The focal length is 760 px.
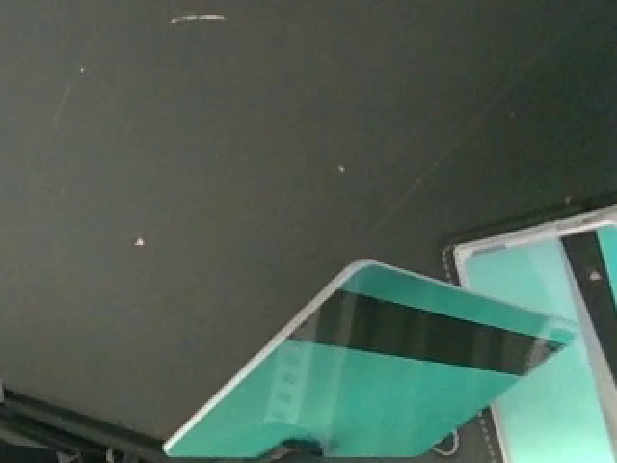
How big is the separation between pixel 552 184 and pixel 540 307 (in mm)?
40

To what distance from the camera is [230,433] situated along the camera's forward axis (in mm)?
140

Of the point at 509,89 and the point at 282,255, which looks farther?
the point at 282,255

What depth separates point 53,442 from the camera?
0.524m

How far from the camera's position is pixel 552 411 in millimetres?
250

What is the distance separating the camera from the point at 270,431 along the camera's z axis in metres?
0.145

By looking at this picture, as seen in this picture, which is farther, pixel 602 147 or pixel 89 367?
pixel 89 367

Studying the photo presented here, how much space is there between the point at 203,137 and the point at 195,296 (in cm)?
8.2

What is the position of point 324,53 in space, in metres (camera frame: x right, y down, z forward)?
(0.006, -0.073, 0.311)

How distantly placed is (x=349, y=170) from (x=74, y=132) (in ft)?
0.739

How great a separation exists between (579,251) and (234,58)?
183mm

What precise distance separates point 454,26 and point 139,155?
0.205 metres

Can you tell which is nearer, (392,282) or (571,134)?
(392,282)

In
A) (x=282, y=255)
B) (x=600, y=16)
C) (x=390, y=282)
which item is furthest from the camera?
(x=282, y=255)

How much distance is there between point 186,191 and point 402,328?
26.8 centimetres

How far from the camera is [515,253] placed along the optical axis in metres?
0.253

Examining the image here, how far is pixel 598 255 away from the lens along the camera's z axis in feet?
0.768

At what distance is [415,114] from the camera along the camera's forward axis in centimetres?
28.4

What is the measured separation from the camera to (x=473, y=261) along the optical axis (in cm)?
26.8

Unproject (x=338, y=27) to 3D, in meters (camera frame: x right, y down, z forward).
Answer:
(0.011, -0.081, 0.304)

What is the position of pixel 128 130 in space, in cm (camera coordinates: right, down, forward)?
(-10.2, -5.7, 41.7)

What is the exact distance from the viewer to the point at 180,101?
15.00 inches

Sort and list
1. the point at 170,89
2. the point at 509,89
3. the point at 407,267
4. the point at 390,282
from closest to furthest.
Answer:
the point at 390,282 < the point at 509,89 < the point at 407,267 < the point at 170,89
